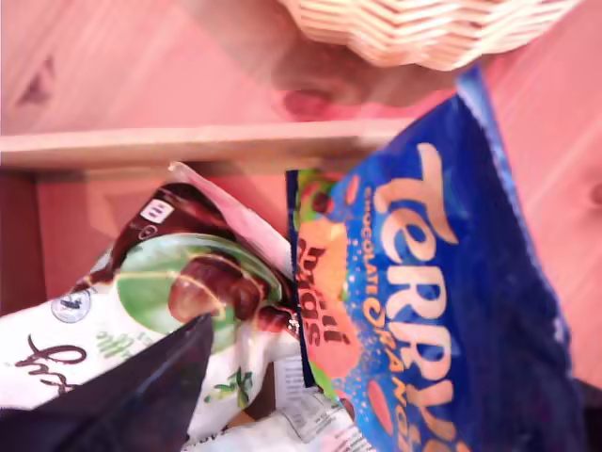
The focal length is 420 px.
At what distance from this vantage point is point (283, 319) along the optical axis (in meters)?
0.19

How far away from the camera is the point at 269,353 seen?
0.658ft

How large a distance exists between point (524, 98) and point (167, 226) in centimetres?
17.9

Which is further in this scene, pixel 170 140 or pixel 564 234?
pixel 564 234

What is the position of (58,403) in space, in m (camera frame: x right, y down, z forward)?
(-0.048, 0.033, 0.082)

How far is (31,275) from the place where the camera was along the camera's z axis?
8.71 inches

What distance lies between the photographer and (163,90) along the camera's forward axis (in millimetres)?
218

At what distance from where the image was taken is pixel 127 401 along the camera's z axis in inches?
3.39

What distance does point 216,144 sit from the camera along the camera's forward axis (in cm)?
16.7

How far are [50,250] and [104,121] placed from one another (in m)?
0.07

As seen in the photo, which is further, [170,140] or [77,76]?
[77,76]

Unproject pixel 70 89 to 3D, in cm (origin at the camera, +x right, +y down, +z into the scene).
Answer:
(-12.3, -7.3, 22.1)

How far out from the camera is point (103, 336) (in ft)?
0.54

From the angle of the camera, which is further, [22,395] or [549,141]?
[549,141]

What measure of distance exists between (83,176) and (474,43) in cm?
19.1

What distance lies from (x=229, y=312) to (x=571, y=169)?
17.8cm

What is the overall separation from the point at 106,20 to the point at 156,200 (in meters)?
0.10

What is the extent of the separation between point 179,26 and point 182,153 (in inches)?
3.01

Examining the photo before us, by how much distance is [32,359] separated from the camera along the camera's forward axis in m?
0.16

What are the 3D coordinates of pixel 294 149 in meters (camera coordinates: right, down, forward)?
(-0.006, -0.036, 0.190)

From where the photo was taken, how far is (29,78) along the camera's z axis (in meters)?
0.22
